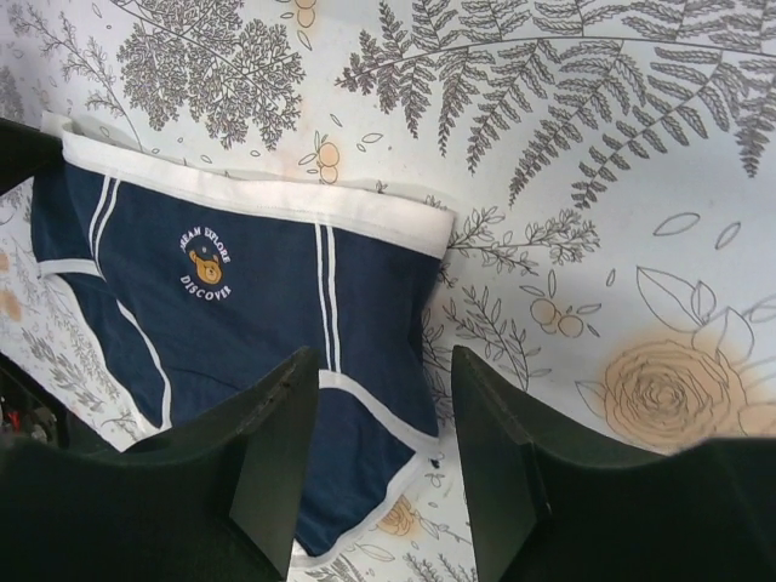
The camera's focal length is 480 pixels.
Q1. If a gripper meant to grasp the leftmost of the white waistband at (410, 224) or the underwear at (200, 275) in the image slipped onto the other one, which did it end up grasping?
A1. The white waistband

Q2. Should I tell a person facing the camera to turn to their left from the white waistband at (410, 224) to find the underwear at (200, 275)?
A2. No

